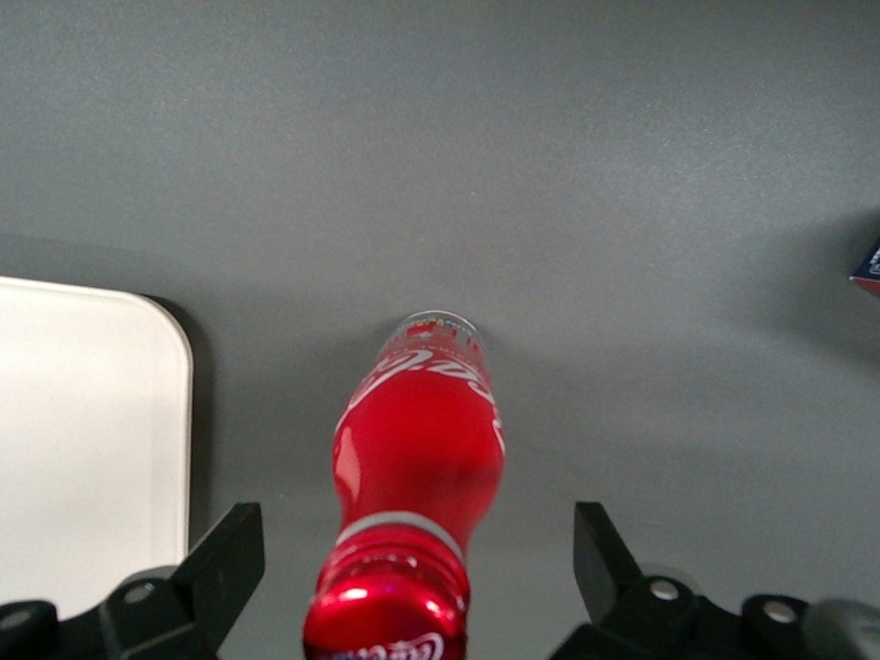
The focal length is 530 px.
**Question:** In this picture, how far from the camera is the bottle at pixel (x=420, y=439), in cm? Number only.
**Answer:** 13.1

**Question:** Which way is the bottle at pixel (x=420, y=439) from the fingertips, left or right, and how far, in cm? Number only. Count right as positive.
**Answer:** 0.3

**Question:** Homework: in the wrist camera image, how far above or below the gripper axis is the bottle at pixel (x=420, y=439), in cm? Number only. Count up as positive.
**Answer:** 2.9

